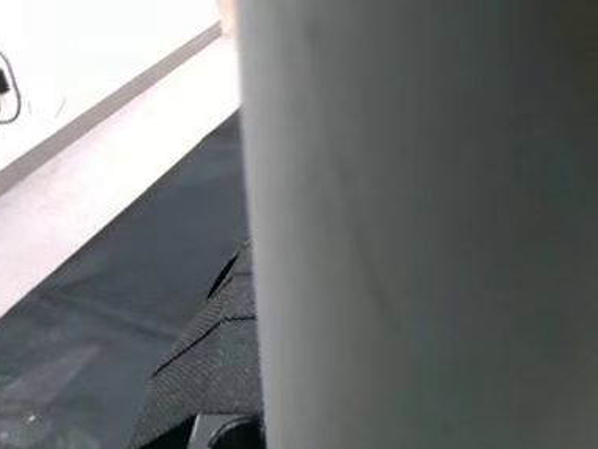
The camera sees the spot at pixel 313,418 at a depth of 2.5 inches.
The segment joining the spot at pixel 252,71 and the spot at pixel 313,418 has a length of 1.3 inches.
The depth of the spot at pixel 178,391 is 3.0 inches.
